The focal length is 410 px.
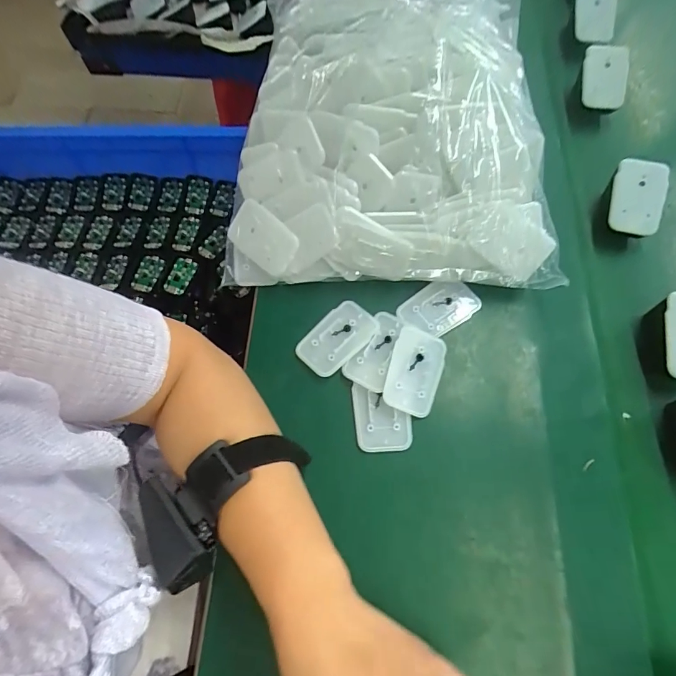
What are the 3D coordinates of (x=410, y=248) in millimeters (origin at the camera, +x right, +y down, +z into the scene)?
(60, -74, 338)

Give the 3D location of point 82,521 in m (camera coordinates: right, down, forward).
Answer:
(-0.131, 0.094, 0.210)

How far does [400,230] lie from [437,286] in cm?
5.9

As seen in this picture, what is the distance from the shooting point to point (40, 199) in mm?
619

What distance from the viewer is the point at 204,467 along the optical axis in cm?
26.2

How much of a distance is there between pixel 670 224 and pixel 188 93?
1.106m

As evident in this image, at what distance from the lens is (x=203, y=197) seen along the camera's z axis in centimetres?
62.9

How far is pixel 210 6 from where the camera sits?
0.681 metres

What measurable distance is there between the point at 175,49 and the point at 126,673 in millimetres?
778

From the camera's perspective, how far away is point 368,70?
0.327m

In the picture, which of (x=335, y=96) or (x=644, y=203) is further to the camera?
(x=644, y=203)

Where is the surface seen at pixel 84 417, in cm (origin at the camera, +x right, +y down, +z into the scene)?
(-15.5, 4.9, 25.0)

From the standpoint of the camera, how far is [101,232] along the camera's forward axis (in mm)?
605

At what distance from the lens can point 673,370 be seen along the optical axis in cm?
32.1

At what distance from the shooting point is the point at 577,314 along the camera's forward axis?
332 mm

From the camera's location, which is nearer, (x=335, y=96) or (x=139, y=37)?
(x=335, y=96)

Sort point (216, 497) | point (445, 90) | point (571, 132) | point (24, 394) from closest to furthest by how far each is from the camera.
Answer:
1. point (24, 394)
2. point (216, 497)
3. point (445, 90)
4. point (571, 132)

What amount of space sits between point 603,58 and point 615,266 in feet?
0.678

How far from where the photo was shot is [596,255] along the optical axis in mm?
379

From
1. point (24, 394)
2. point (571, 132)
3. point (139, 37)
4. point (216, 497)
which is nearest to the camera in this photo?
point (24, 394)

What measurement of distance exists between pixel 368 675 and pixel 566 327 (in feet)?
0.913

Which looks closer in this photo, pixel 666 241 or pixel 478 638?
pixel 478 638

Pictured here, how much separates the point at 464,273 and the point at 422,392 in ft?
0.350
